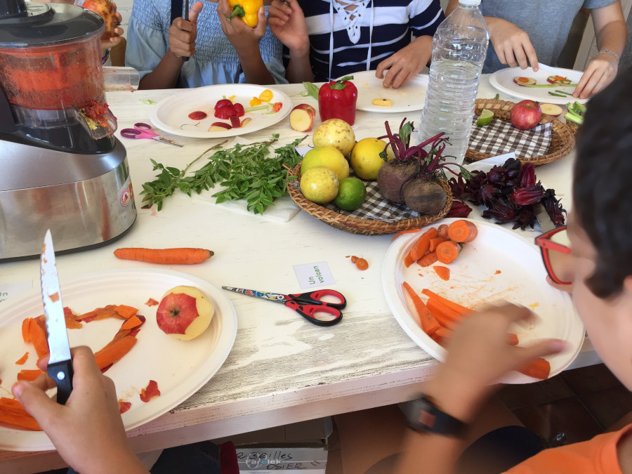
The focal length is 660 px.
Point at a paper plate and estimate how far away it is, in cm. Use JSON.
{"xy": [484, 286], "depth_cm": 92.6}
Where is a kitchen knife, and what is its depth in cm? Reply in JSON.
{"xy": [55, 323], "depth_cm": 67.1}
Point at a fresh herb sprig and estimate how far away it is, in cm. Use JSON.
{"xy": [231, 175], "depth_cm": 111.1}
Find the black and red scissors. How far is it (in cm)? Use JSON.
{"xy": [305, 303], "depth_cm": 86.3}
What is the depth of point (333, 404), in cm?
81.2
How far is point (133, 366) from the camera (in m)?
0.786
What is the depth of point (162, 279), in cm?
87.7
